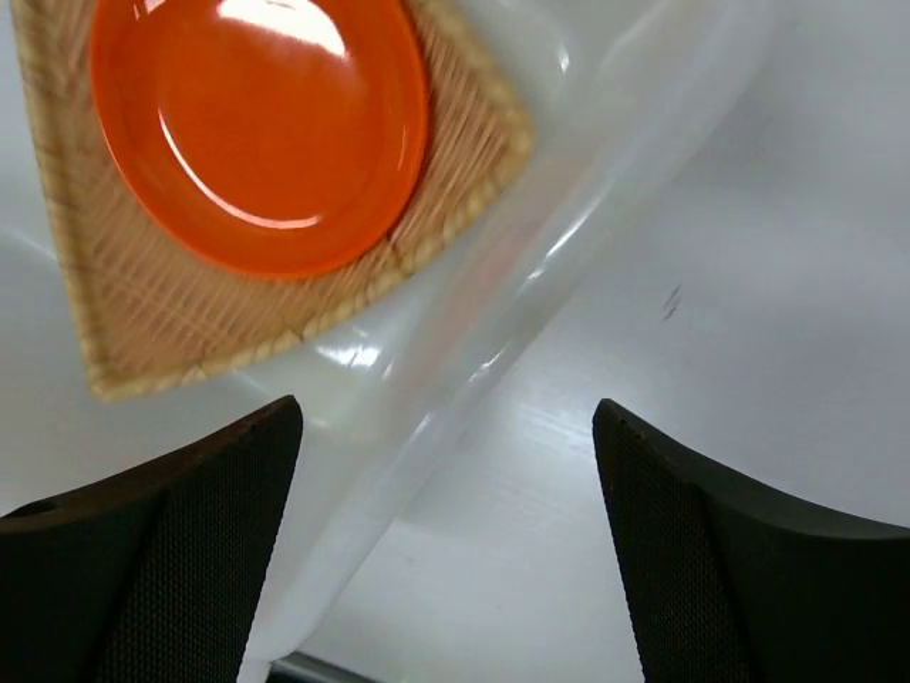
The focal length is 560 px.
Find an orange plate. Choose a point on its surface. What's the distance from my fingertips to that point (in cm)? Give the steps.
Where the fingertips would meet: at (445, 409), depth ≈ 14.9 cm
Orange plate: at (263, 128), depth ≈ 24.4 cm
Ahead = object depth - fingertip depth = 24.4 - 14.9 = 9.5 cm
Right of the fingertips ≈ -8.4 cm
Down from the fingertips ≈ -11.1 cm
Distance = sqrt(ahead^2 + right^2 + down^2) = sqrt(9.5^2 + (-8.4)^2 + (-11.1)^2) = 16.9 cm
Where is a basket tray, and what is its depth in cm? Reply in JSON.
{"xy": [185, 327], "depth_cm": 26.3}
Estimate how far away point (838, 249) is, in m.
0.26
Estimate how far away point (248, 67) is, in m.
0.23
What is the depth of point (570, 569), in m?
0.35
